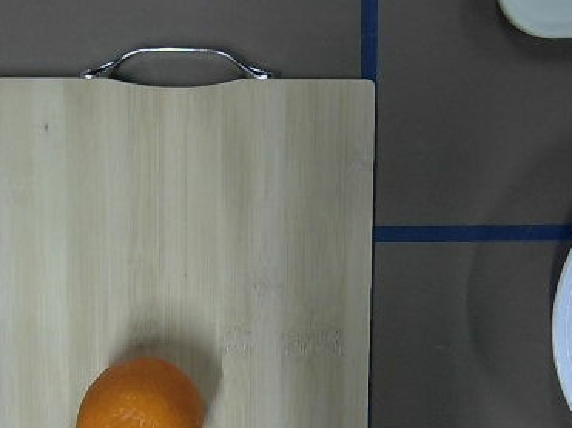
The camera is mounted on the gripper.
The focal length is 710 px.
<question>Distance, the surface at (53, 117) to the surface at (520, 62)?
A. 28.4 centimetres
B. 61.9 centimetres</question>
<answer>A.</answer>
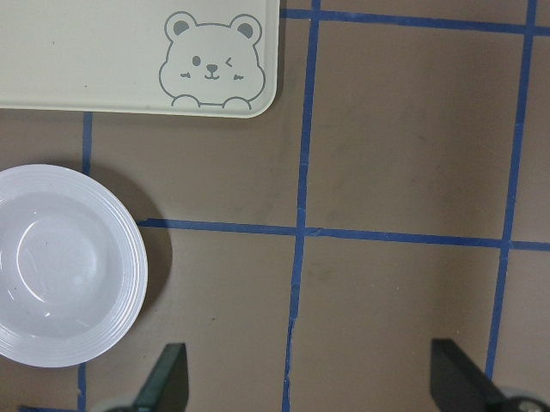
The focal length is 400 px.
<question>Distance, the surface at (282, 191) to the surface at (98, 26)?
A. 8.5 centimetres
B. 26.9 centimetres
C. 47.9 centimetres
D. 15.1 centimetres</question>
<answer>B.</answer>
